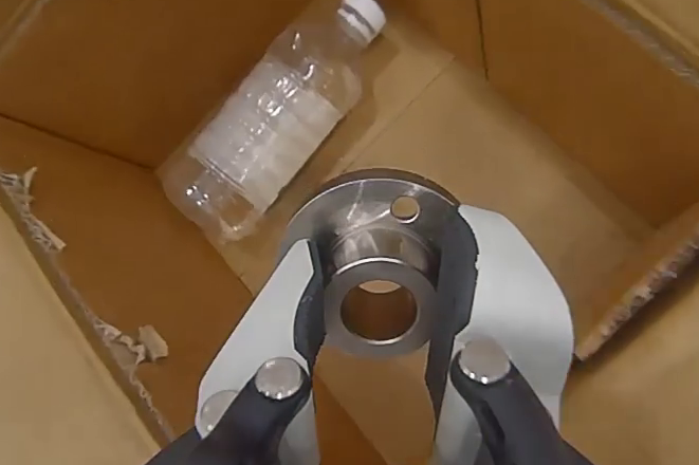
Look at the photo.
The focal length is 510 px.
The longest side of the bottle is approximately 0.184 m.
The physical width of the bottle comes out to 0.062 m.
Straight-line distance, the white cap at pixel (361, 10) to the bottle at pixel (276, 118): 0.088 m.
